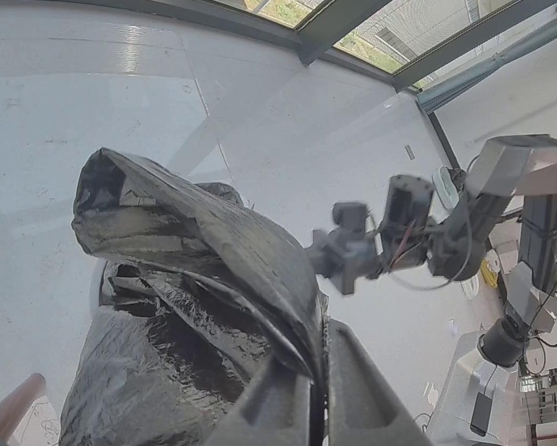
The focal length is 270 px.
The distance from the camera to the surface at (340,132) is 1.162 meters.
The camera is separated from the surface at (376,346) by 0.895 meters.
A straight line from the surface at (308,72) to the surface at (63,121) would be 1.002 meters long.
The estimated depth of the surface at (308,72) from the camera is 1.118 meters.
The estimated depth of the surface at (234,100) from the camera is 0.775 meters.
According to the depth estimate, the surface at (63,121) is 0.449 meters from the camera.
